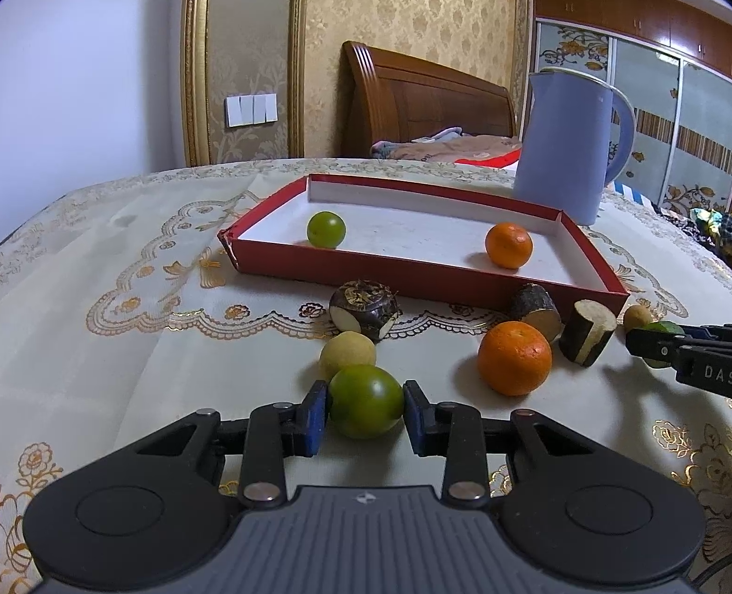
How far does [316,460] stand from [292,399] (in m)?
0.039

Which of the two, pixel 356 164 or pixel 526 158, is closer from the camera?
pixel 526 158

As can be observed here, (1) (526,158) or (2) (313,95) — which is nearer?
(1) (526,158)

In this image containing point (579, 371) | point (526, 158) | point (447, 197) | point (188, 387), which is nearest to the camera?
point (188, 387)

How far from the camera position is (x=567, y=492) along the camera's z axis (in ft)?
0.172

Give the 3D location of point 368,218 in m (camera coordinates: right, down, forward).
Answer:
(0.002, -0.086, 0.378)

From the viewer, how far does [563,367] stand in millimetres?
199

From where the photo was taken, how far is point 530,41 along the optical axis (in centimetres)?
223.5

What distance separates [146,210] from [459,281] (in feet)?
1.351

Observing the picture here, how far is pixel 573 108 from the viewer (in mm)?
376

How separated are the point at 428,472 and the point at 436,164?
635mm

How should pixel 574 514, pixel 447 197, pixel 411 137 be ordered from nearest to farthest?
pixel 574 514 → pixel 447 197 → pixel 411 137

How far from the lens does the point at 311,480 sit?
0.132 m

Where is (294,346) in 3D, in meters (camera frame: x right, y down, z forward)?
(-0.043, 0.029, 0.206)

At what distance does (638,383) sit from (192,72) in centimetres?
101.6

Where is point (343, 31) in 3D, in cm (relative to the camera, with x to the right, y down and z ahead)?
(-8.2, -98.8, 102.0)

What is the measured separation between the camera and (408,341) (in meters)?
0.216

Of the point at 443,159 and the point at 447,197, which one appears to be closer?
the point at 447,197

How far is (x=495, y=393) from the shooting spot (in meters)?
0.181

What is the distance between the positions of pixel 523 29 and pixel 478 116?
4.518 ft

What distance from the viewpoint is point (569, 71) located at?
35.0 cm

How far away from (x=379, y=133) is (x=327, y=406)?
1.237 m

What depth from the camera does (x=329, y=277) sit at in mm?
252
